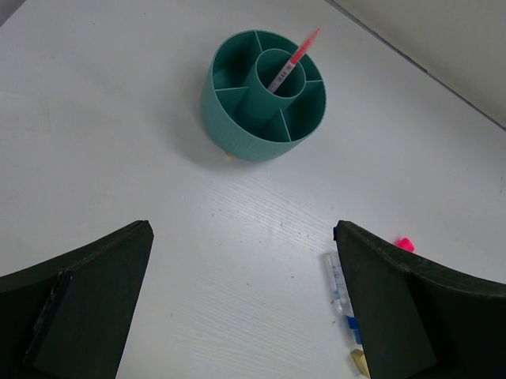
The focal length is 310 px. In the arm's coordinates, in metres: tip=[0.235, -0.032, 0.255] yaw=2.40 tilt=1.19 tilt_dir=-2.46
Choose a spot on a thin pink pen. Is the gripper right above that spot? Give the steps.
Thin pink pen: at (303, 49)
Going straight down, the gripper lands at: (180, 259)
Gap right in the picture ≈ 0.105 m
Gap up in the picture ≈ 0.220 m
Picture right, in the arm's axes = (cos(yaw), sin(yaw)) = (cos(2.40), sin(2.40)) = (-0.737, 0.675)
Picture up, in the arm's axes = (-sin(yaw), cos(yaw)) = (-0.675, -0.737)
Move = gap right × picture right + gap up × picture up = 0.105 × (-0.737, 0.675) + 0.220 × (-0.675, -0.737) = (-0.226, -0.091) m
Target = tip + move = (0.235, -0.032) + (-0.226, -0.091) = (0.009, -0.123) m
Distance to move = √((-0.226)² + (-0.091)²) = 0.244 m
Lined up (within 0.02 m)? 0.244 ≥ 0.02, so no
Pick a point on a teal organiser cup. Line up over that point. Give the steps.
Teal organiser cup: at (257, 124)
Going straight down, the gripper lands at: (180, 259)
Gap right in the picture ≈ 0.082 m
Gap up in the picture ≈ 0.169 m
Picture right, in the arm's axes = (cos(yaw), sin(yaw)) = (cos(2.40), sin(2.40)) = (-0.737, 0.675)
Picture up, in the arm's axes = (-sin(yaw), cos(yaw)) = (-0.675, -0.737)
Move = gap right × picture right + gap up × picture up = 0.082 × (-0.737, 0.675) + 0.169 × (-0.675, -0.737) = (-0.175, -0.069) m
Target = tip + move = (0.235, -0.032) + (-0.175, -0.069) = (0.060, -0.101) m
Distance to move = √((-0.175)² + (-0.069)²) = 0.188 m
Already lined up (within 0.02 m)? 0.188 ≥ 0.02, so no
